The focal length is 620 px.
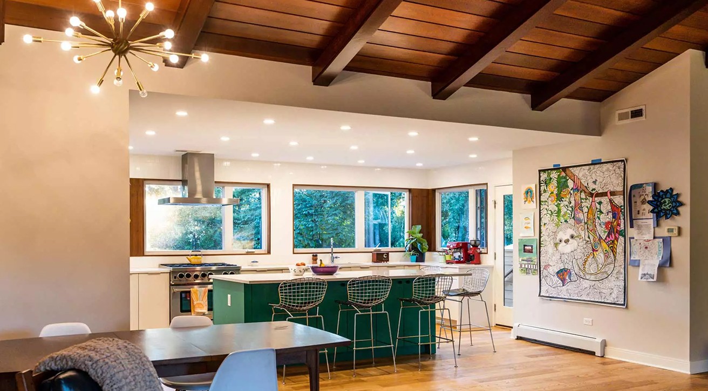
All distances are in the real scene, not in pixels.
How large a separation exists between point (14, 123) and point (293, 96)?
82.2 inches

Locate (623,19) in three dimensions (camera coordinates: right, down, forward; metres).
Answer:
(2.32, -1.51, 5.29)

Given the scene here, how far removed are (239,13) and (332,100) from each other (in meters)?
1.18

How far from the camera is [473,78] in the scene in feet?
19.6

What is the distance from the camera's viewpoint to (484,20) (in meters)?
4.98

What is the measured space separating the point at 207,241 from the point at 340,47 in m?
4.82

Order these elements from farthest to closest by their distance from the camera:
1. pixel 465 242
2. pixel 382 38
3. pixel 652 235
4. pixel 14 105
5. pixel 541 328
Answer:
1. pixel 465 242
2. pixel 541 328
3. pixel 652 235
4. pixel 382 38
5. pixel 14 105

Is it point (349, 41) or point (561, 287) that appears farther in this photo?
point (561, 287)

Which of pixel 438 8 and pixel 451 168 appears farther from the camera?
pixel 451 168

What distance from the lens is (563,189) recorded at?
7.14 metres

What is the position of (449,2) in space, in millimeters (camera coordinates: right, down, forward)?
(733, -1472, 4711)

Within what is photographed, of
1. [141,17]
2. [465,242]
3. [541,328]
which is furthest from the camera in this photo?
[465,242]

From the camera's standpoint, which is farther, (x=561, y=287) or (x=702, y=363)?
(x=561, y=287)

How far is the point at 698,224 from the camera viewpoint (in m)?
5.89

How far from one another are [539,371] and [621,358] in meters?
1.12

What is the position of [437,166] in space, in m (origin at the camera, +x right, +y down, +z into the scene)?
(1.34, -0.47, 9.91)

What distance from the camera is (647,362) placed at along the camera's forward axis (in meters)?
6.16

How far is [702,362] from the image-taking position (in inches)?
230

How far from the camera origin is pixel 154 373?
2250mm

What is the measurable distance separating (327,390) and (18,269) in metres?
2.58

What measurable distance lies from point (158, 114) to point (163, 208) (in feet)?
10.5

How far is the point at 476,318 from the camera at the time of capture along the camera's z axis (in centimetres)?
867

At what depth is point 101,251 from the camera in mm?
4441
